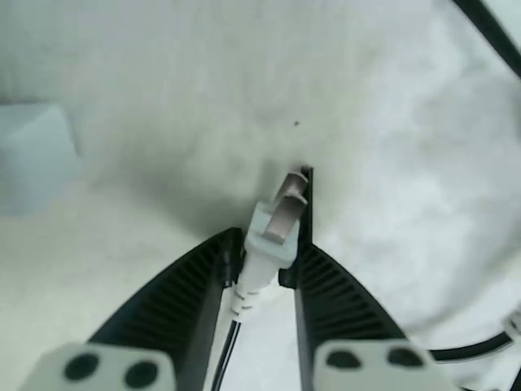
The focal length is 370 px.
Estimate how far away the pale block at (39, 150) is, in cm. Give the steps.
Actual size ≈ 3.3 cm
Opposite edges: (39, 103), (39, 208)
Size in pixels = 208 - 103 = 105 px
Distance from the camera = focal length · actual size / size in pixels = 370 · 3.3 / 105 = 11.6 cm
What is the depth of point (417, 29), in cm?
11.0
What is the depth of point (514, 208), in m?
0.13
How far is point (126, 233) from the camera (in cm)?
12.9
